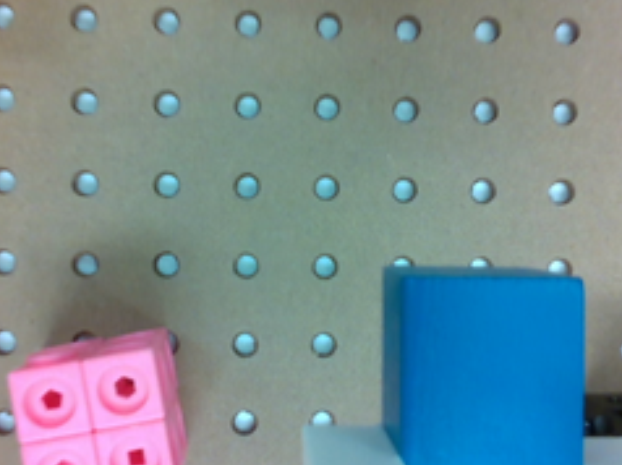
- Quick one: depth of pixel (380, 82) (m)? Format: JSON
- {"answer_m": 0.251}
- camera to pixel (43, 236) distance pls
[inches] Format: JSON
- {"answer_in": 9.6}
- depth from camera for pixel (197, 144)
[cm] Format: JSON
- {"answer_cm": 24.7}
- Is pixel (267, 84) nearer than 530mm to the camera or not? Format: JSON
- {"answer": true}
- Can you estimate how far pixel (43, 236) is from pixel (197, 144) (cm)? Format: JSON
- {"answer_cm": 5.5}
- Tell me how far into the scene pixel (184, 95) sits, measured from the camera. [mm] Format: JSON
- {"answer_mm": 246}
